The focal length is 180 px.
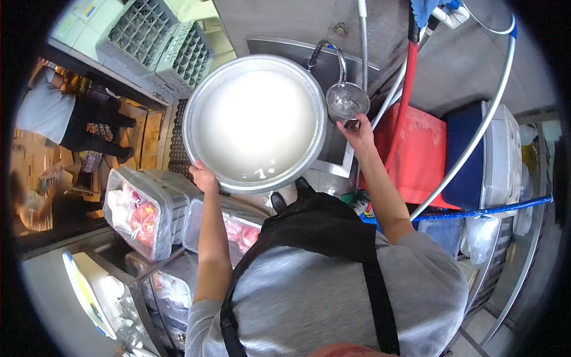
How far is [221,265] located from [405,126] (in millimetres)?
900

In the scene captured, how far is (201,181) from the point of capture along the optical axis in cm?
45.3

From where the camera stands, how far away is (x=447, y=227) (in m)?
0.69

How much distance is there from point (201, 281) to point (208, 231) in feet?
0.39

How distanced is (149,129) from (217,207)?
1.50m

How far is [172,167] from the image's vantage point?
4.073ft

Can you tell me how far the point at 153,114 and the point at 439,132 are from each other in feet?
7.07

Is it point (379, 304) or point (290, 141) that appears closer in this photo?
point (379, 304)

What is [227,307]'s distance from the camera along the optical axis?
0.19 m

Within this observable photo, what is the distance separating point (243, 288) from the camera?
0.21 m

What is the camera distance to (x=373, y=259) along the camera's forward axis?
0.599 ft

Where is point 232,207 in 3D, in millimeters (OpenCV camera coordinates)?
(-344, 150, 1075)

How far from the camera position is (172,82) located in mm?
945

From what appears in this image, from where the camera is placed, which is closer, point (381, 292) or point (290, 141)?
point (381, 292)

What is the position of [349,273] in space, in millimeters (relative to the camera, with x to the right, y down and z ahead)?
(70, 103, 182)

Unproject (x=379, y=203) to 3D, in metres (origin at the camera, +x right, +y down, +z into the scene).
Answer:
(0.206, 0.046, 0.375)

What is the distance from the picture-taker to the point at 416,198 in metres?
0.71

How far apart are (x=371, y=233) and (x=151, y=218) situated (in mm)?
915

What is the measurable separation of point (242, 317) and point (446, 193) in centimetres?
99.5

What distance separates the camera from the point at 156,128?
4.177 feet
